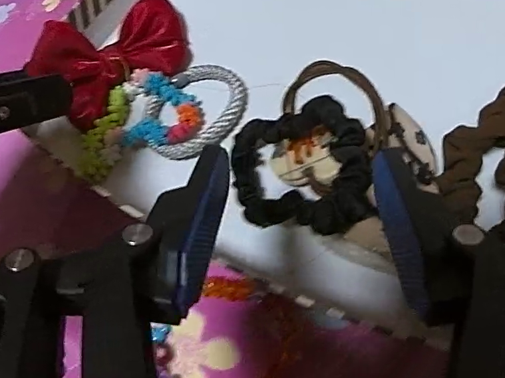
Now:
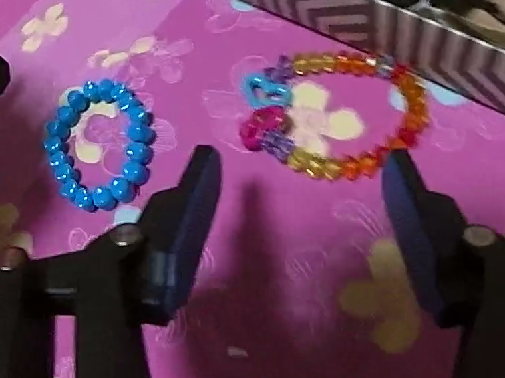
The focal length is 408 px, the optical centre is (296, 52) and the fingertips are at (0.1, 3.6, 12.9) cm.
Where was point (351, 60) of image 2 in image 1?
[226, 286]
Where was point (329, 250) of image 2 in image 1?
out of view
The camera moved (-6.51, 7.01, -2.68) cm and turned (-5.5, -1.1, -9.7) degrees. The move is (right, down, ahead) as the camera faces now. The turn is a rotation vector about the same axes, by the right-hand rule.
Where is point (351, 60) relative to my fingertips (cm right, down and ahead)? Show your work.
Same point in image 1: (226, 286)
Lens distortion: too large to triangulate
Estimated depth ≈ 17.7 cm
Right of the camera = (x − centre x) × depth / focal length = (351 − 296) × 17.7 / 408 = 2.4 cm
Down from the camera = (y − centre y) × depth / focal length = (60 − 52) × 17.7 / 408 = 0.3 cm
From the fingertips = (right, down, depth) − fingertips = (2.4, 0.3, 17.7) − (0.1, 3.6, 12.9) = (2.3, -3.3, 4.8) cm
Between the fingers? no
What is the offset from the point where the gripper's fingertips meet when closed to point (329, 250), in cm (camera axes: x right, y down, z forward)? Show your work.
Same point in image 1: out of view, so can't triangulate
Estimated depth ≈ 13.0 cm
Right of the camera ≈ 1.1 cm
Down from the camera ≈ 6.9 cm
From the fingertips = (right, down, depth) − fingertips = (1.1, 6.9, 13.0) − (0.1, 3.6, 12.9) = (1.0, 3.3, 0.1) cm
Between the fingers? no
